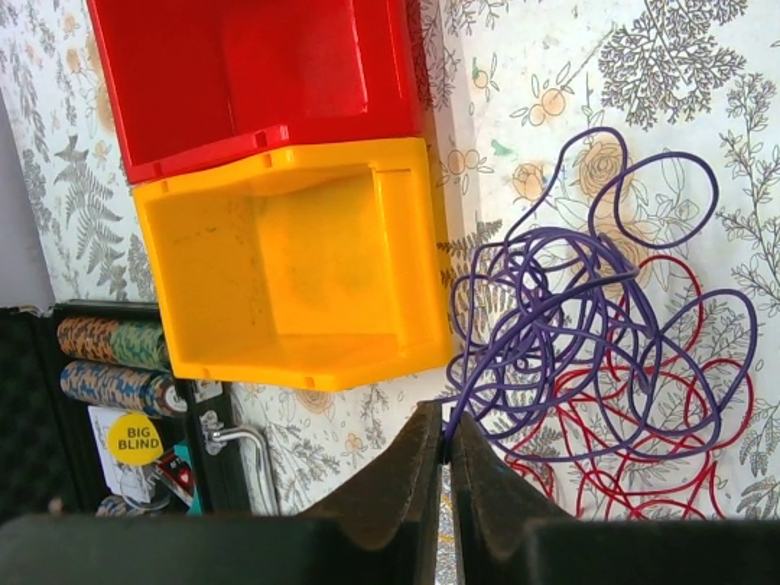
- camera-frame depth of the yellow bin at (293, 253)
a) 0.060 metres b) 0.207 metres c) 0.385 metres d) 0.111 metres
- c
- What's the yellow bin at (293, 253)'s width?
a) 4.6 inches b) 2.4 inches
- a
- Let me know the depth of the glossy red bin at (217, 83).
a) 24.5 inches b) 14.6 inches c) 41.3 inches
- b
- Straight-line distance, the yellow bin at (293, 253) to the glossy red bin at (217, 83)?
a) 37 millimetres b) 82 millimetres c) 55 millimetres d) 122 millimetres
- d
